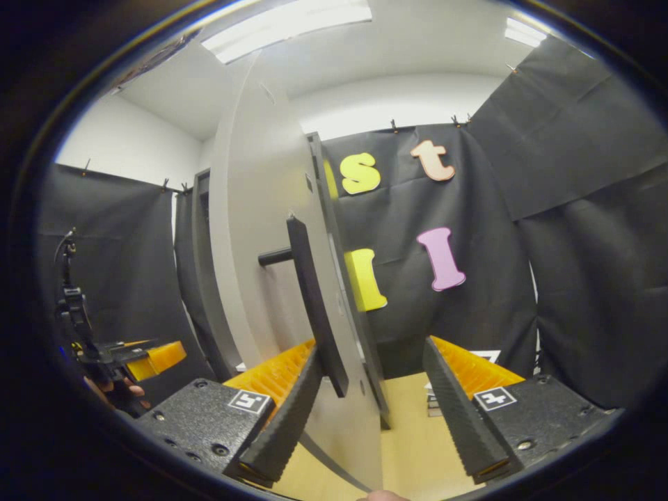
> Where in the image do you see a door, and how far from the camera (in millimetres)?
(255, 277), 125 mm
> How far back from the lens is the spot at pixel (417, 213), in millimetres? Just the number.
785
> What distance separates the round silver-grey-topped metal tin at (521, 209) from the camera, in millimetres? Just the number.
no round silver-grey-topped metal tin in view
